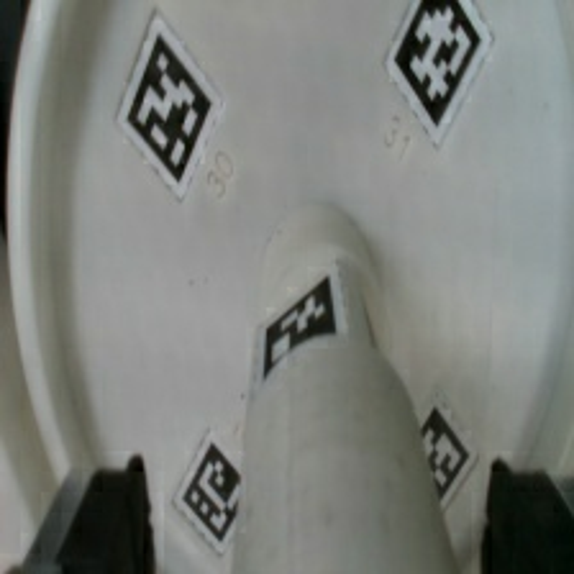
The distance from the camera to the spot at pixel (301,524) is 61 mm.
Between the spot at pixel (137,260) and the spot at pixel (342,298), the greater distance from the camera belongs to the spot at pixel (137,260).
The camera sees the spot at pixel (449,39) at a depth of 131 mm.
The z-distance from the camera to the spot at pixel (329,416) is 72 mm.
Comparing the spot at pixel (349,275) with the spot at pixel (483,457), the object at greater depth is the spot at pixel (483,457).
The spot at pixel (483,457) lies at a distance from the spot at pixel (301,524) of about 129 mm.
